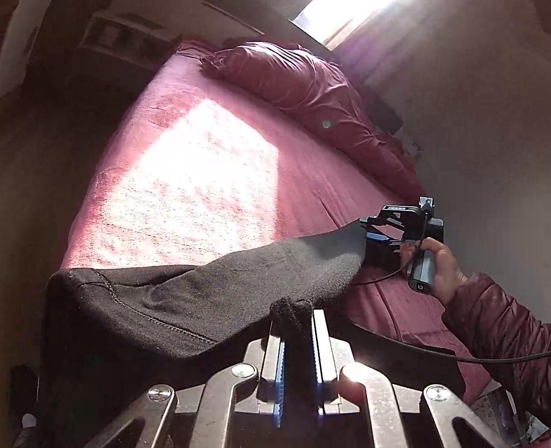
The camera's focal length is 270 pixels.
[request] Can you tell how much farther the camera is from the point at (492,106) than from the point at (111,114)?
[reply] Seen from the camera, the point at (492,106) lies further off than the point at (111,114) by about 0.58 meters.
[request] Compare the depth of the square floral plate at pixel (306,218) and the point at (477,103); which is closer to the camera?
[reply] This photo doesn't show any square floral plate.
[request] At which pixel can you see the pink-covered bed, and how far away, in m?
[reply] (198,184), 0.43 meters
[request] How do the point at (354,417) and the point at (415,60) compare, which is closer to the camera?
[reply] Comparing how far the point at (354,417) and the point at (415,60) are from the camera, the nearer is the point at (354,417).
